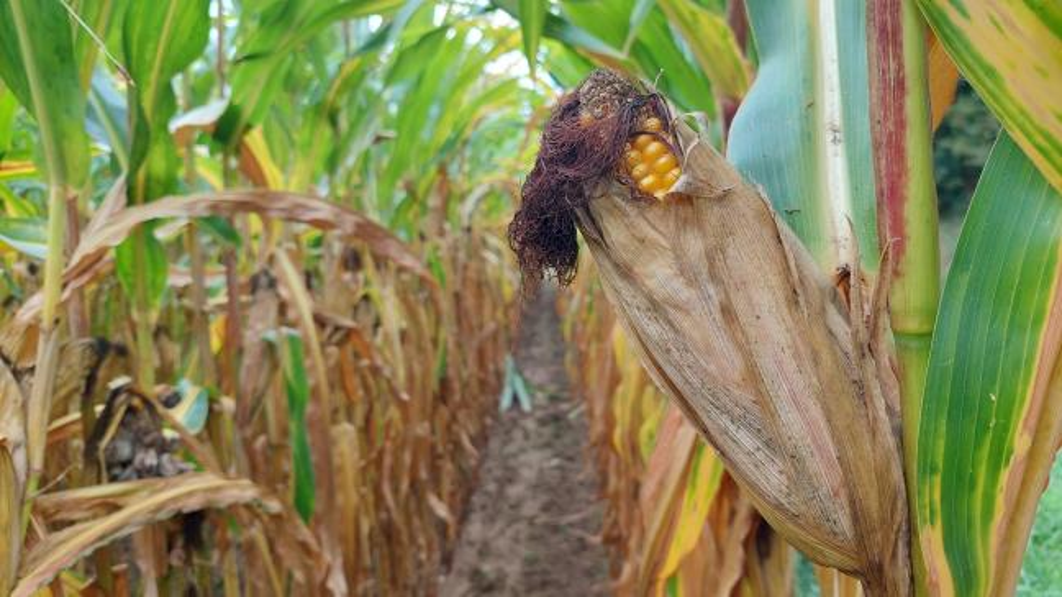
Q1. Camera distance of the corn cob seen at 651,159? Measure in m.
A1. 0.543 m or so.

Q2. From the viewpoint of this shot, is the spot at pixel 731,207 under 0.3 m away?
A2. Nope

